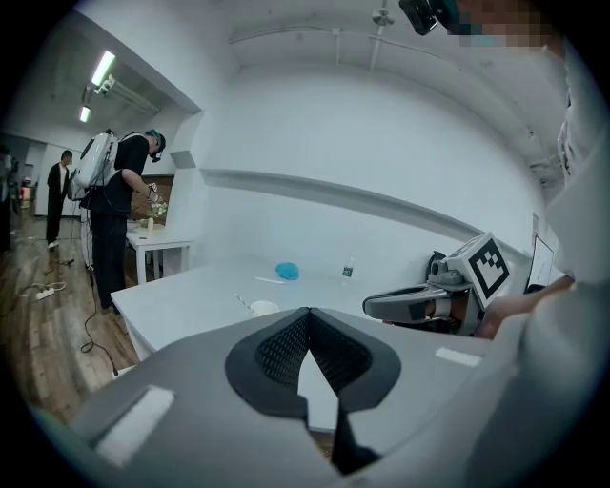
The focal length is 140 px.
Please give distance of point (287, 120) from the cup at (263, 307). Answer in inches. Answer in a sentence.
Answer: That's roughly 57.4 inches.
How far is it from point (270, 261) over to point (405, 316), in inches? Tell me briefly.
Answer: Around 42.6 inches.
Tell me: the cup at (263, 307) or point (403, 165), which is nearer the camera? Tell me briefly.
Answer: Going with the cup at (263, 307).
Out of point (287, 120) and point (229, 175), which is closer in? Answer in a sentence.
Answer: I'd say point (287, 120).
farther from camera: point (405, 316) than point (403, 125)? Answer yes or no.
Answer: no
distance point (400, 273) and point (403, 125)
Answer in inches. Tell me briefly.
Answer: About 54.2 inches apart.
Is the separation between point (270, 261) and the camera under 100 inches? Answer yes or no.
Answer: yes
